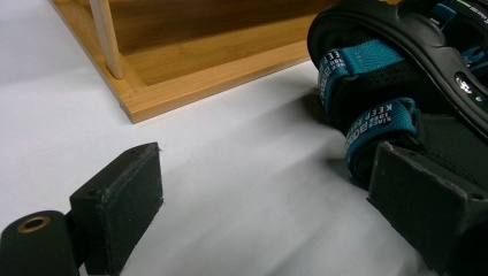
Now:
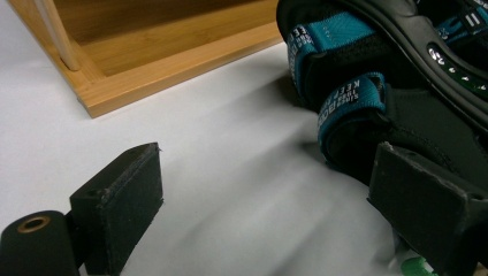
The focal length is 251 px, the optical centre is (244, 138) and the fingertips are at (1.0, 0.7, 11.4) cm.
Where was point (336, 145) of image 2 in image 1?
[364, 163]
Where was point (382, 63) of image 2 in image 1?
[411, 89]
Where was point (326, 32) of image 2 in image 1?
[357, 57]
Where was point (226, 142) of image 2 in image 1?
[254, 154]
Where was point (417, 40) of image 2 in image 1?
[445, 69]
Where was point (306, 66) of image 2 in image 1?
[337, 87]
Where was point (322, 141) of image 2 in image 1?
[350, 158]
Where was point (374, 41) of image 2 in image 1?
[403, 68]
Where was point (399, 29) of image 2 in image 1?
[428, 58]
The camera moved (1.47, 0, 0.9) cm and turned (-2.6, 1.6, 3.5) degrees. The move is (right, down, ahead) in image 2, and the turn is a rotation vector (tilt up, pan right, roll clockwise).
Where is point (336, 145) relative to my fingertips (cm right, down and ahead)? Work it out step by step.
Same point in image 1: (364, 163)
Lens distortion: small
With the camera's turn undone = (364, 163) rotated by (2.6, -1.6, -3.5) degrees = (356, 144)
Parallax in x = 356 - 336 = 20 px
Pixels from centre = 356 - 244 = 112 px
Depth = (focal length · move right - pixels from centre · move ahead) / parallax = (251 · 1.47 - 112 · 0.9) / 20 = (368.97 - 100.8) / 20 = 268.17 / 20 = 13.4 cm
Right of the camera = (x - centre x) · depth / focal length = (336 - 244) · 13.4 / 251 = 4.9 cm
Down from the camera = (y - centre y) · depth / focal length = (145 - 138) · 13.4 / 251 = 0.4 cm
Offset = (right, down, depth) - fingertips = (4.9, 0.4, 13.4) - (1.0, 0.7, 11.4) = (3.9, -0.3, 2.0) cm
Between the fingers? no
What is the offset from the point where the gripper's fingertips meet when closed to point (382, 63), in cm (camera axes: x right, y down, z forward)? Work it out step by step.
Same point in image 1: (411, 89)
Lens distortion: small
With the camera's turn undone = (411, 89) rotated by (2.6, -1.6, -3.5) degrees = (399, 68)
Parallax in x = 399 - 382 = 17 px
Pixels from centre = 399 - 244 = 155 px
Depth = (focal length · move right - pixels from centre · move ahead) / parallax = (251 · 1.47 - 155 · 0.9) / 17 = (368.97 - 139.5) / 17 = 229.47 / 17 = 13.5 cm
Right of the camera = (x - centre x) · depth / focal length = (382 - 244) · 13.5 / 251 = 7.4 cm
Down from the camera = (y - centre y) · depth / focal length = (63 - 138) · 13.5 / 251 = -4.0 cm
Offset = (right, down, depth) - fingertips = (7.4, -4.0, 13.5) - (1.0, 0.7, 11.4) = (6.4, -4.7, 2.1) cm
Between the fingers? no
